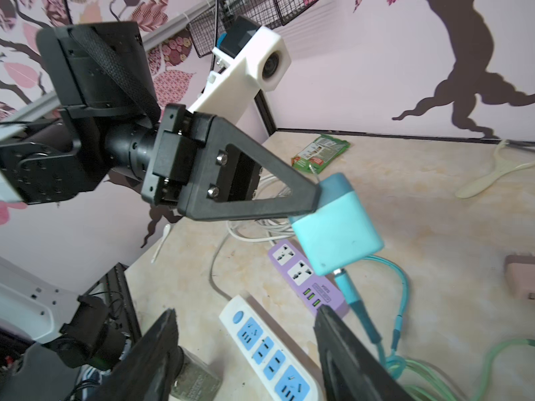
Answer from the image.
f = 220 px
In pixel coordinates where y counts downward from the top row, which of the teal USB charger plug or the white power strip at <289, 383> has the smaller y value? the teal USB charger plug
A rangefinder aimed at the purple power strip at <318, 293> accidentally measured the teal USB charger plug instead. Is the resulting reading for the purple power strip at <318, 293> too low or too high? too low
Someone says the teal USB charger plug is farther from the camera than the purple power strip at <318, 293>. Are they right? no
